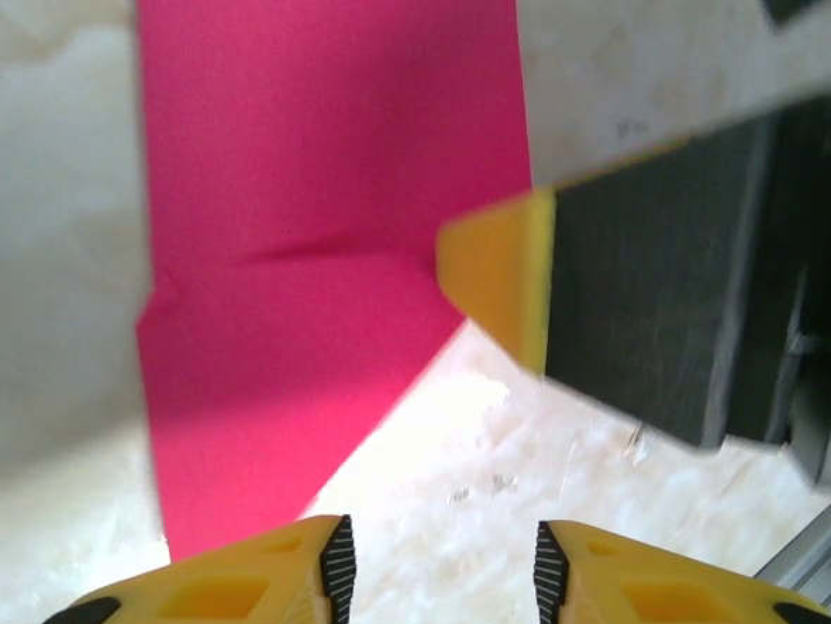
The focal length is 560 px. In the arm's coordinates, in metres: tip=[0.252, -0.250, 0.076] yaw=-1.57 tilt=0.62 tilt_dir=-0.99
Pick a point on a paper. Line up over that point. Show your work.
Paper: at (310, 211)
Spot straight below the gripper: (324, 443)
Error right in the image ~ -0.002 m
Error up in the image ~ 0.060 m
Image right, in the arm's axes = (cos(yaw), sin(yaw)) = (cos(-1.57), sin(-1.57)) = (0.001, -1.000)
Image up, in the arm's axes = (-sin(yaw), cos(yaw)) = (1.000, 0.001)
Move = error right * image right + error up * image up = -0.002 * (0.001, -1.000) + 0.060 * (1.000, 0.001) = (0.060, 0.002) m
Target = tip + move = (0.252, -0.250) + (0.060, 0.002) = (0.312, -0.248) m
Distance to move = sqrt(0.060**2 + 0.002**2) = 0.060 m
Lined up before the move (within 0.02 m)? 0.060 >= 0.02, so no
